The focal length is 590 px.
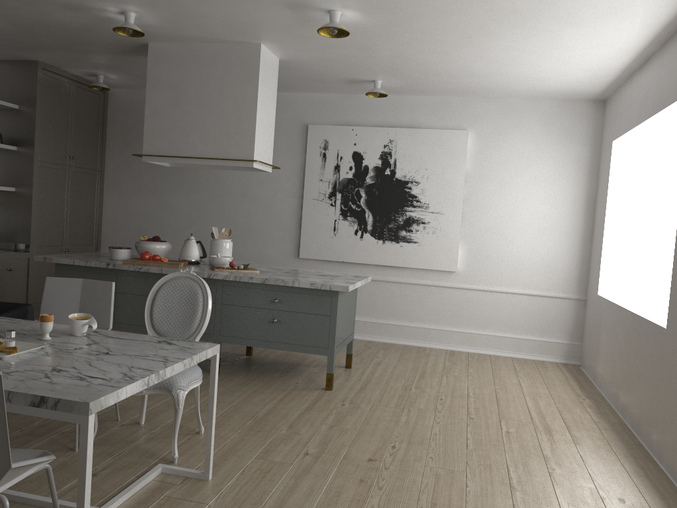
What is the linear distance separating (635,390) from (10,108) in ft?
18.2

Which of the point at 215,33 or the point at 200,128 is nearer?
the point at 215,33

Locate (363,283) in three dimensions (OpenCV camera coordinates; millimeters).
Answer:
(181, 215, 4288)

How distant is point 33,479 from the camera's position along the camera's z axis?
7.82 feet

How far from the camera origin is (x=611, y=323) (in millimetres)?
4315

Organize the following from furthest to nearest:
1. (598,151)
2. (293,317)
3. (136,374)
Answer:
1. (598,151)
2. (293,317)
3. (136,374)

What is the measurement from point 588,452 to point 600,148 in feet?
10.0

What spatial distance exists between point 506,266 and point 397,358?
1.38 metres

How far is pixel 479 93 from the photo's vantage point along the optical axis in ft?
17.3

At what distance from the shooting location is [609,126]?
16.3 feet

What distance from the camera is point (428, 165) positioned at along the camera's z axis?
553 centimetres

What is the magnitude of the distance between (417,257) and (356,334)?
3.17 ft

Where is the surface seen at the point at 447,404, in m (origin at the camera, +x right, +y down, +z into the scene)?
(0.71, 0.98, 3.81)

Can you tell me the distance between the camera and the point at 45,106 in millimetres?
5423

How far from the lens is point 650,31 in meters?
3.43

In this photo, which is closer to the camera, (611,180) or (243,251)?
(611,180)

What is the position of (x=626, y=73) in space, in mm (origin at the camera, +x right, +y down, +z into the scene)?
(2117, -1330, 4312)

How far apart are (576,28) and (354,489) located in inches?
113

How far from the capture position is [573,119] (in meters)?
5.27

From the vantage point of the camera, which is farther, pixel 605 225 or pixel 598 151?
pixel 598 151

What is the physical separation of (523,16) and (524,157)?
2186 mm

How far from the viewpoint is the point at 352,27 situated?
3.75m

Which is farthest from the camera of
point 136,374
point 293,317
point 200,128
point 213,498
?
point 200,128
